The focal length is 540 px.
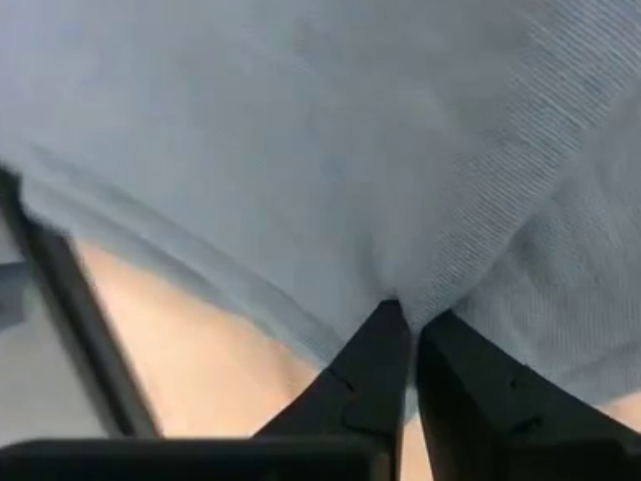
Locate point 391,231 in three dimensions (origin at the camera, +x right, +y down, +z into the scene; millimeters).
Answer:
(15, -2, 115)

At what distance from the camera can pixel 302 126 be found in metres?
0.12

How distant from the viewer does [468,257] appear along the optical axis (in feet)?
0.33

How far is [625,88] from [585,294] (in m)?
0.04

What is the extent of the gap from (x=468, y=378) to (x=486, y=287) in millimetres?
49

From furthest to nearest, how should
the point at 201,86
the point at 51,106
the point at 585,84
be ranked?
the point at 51,106, the point at 201,86, the point at 585,84

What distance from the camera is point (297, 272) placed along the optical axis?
0.13 metres

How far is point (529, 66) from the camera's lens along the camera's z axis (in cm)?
9.4

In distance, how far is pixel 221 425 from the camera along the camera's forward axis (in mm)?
165

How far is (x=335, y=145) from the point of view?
0.395 ft

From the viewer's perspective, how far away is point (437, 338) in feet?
0.28

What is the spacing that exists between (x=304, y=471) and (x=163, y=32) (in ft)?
0.40

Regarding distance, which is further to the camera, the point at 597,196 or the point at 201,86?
the point at 201,86

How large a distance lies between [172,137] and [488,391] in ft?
0.34

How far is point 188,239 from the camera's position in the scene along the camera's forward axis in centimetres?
14.6

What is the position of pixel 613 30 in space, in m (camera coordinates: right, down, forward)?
(0.050, -0.036, 0.086)

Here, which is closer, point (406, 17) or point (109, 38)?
point (406, 17)

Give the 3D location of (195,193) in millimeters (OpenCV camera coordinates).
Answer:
(-32, -12, 142)

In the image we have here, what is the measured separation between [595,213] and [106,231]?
4.95 inches

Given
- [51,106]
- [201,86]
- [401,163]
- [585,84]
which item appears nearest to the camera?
[585,84]

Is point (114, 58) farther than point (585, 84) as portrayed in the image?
Yes

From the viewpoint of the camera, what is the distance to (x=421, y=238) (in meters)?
0.11
